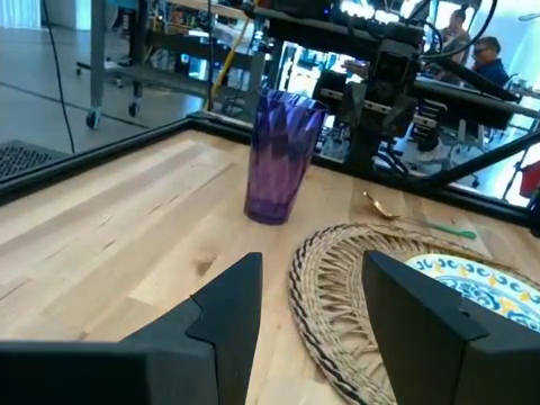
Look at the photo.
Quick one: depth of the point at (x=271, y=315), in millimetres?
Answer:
320 millimetres
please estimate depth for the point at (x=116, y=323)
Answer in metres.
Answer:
0.277 metres
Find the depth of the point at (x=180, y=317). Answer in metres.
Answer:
0.066 metres
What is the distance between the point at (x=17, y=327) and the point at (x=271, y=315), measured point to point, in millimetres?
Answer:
189 millimetres
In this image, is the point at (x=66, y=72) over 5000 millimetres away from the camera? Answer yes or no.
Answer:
no
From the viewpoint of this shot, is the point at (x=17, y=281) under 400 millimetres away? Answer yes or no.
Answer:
yes
